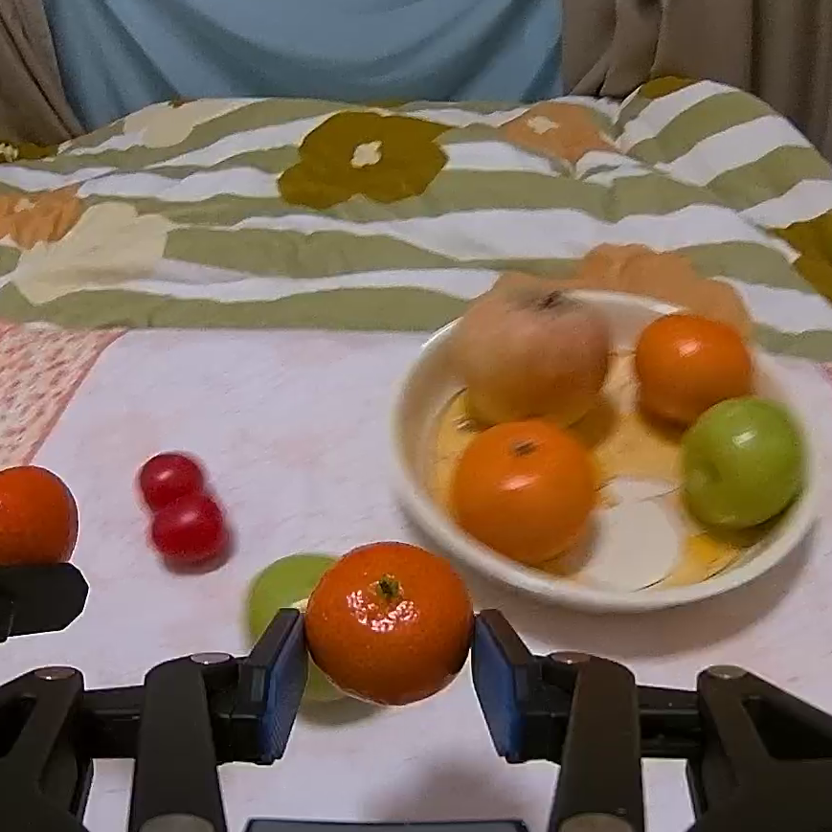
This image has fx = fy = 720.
If a hook dragged the green apple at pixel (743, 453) horizontally until it lined up with the picture's centre, would it move left or right?
Answer: left
With x increasing to the right across the image, is the x-coordinate of the orange at pixel (386, 618) less than that of the green apple?
Answer: yes
Suppose you tipped the photo onto its side so its top edge faced right. Which of the green apple or the orange at pixel (386, 618) would sit nearer the left edge?
Answer: the orange
Suppose a haze effect is added that grows stronger toward the top of the picture; which of the green apple or the orange at pixel (386, 618) looks hazier?
Answer: the green apple
